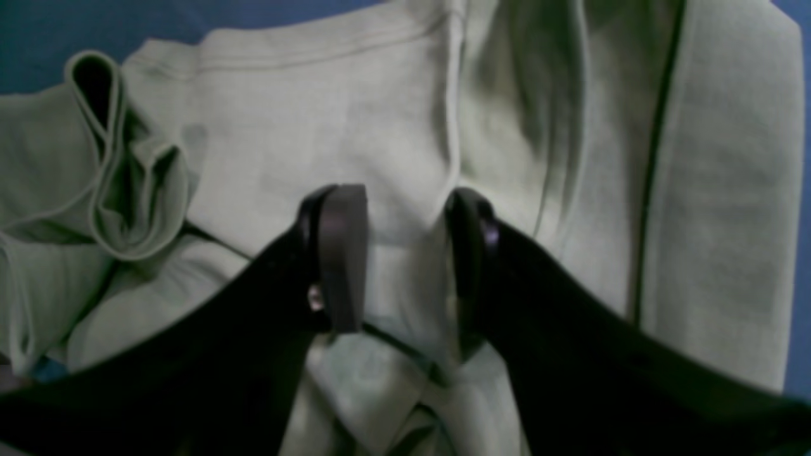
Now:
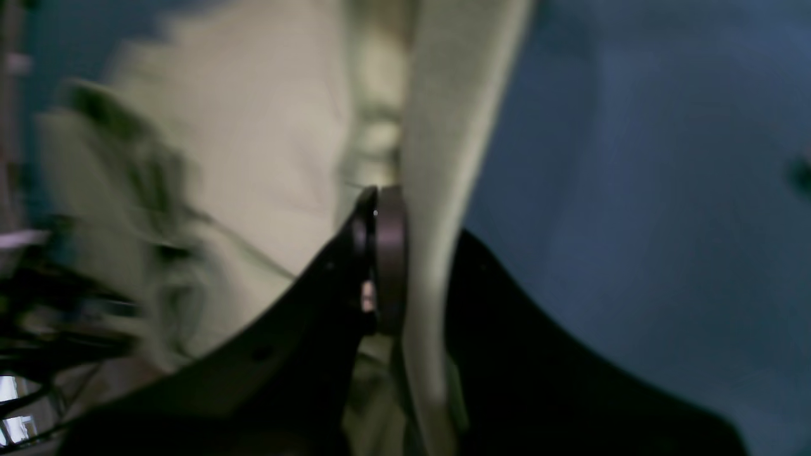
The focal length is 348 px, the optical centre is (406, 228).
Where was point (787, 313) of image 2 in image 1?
out of view
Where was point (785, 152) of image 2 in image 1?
out of view
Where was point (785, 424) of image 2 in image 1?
out of view
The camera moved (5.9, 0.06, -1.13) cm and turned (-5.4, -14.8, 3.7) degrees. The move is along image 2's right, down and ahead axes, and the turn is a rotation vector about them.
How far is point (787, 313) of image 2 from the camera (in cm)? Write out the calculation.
Same point in image 1: out of view, so can't triangulate
Estimated depth ≈ 7.4 cm
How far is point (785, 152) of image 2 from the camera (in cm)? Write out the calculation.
Same point in image 1: out of view, so can't triangulate
Estimated depth ≈ 7.1 cm
